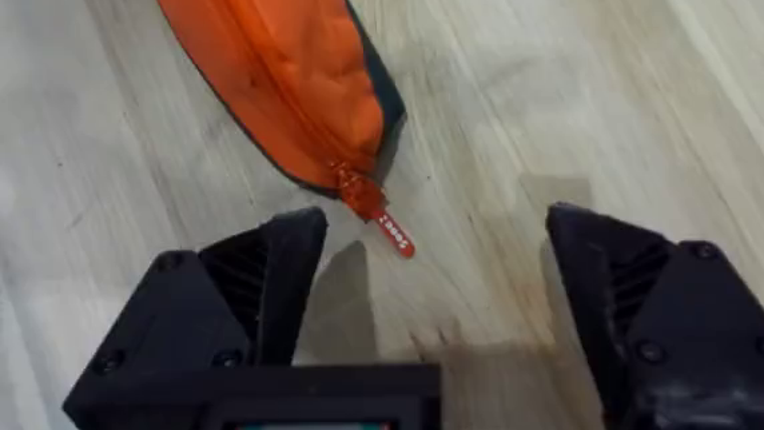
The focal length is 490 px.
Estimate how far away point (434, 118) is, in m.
0.28
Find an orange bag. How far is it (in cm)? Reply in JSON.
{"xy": [274, 40], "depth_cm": 19.3}
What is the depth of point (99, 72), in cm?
28.0
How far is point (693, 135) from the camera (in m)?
0.28
